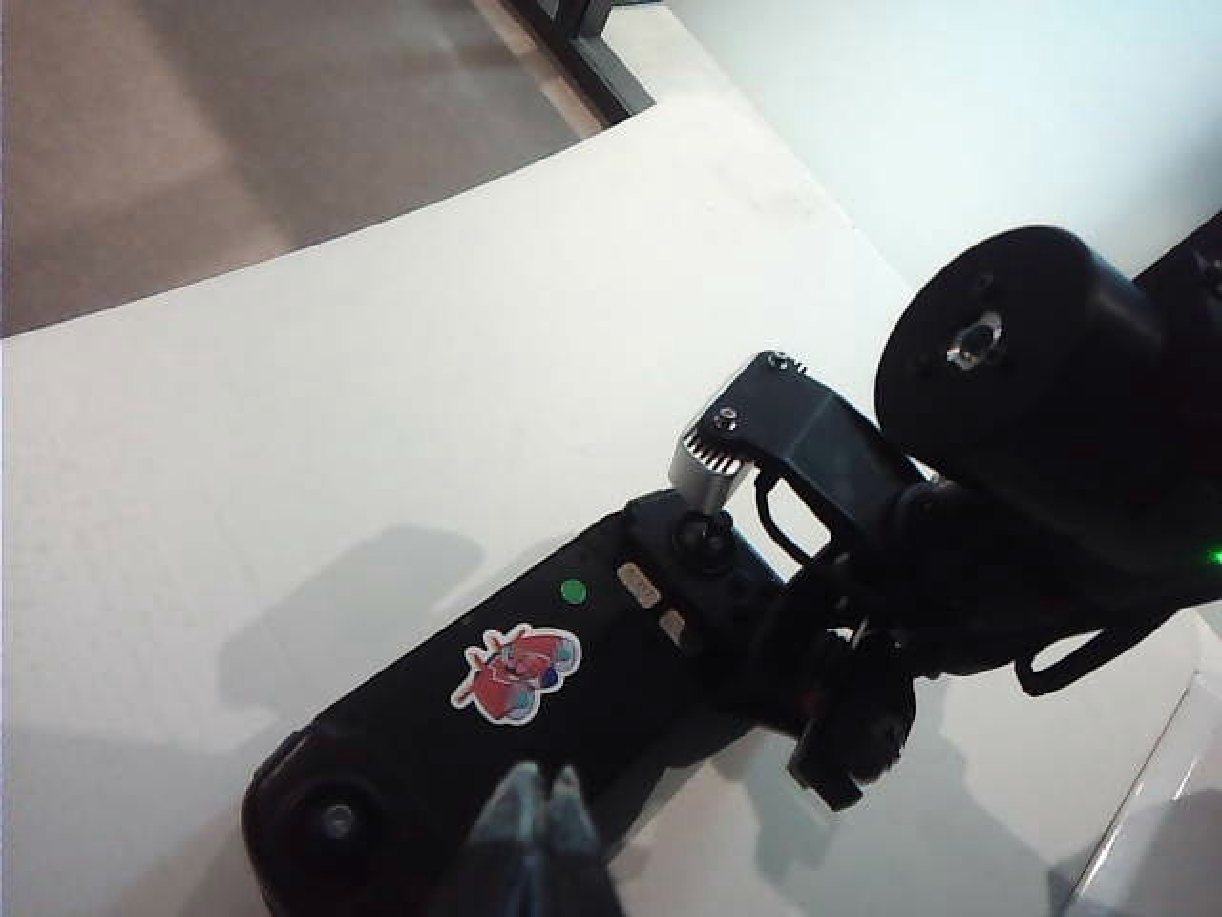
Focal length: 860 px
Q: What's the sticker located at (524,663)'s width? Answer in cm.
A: Something like 3.7 centimeters.
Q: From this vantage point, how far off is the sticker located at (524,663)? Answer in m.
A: Depth: 0.324 meters.
